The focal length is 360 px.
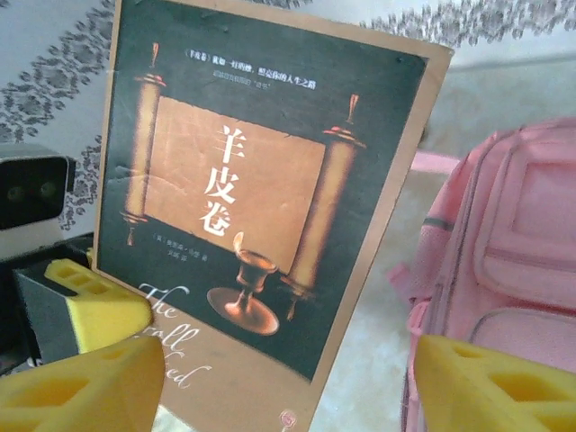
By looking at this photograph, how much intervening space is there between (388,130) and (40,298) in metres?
0.188

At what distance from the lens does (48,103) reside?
560 millimetres

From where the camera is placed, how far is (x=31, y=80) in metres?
0.539

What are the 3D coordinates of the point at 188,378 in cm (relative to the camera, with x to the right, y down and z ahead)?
(-5.3, 8.5, 18.8)

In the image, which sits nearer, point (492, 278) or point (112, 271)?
point (112, 271)

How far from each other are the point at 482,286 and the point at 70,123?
640mm

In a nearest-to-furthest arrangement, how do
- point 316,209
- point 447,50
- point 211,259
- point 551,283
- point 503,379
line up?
point 503,379 → point 447,50 → point 316,209 → point 211,259 → point 551,283

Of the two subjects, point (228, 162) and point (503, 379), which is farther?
point (228, 162)

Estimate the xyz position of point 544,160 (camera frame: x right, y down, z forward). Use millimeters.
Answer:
(237, -55, 325)

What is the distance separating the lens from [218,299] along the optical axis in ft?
0.563

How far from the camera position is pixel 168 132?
0.160m

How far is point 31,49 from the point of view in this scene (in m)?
0.532

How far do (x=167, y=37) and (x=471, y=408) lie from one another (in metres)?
0.165

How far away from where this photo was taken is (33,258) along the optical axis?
204 millimetres

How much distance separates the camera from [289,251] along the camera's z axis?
0.153 meters

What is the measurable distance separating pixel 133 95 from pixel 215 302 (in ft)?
0.342

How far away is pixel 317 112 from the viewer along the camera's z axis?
0.135 metres
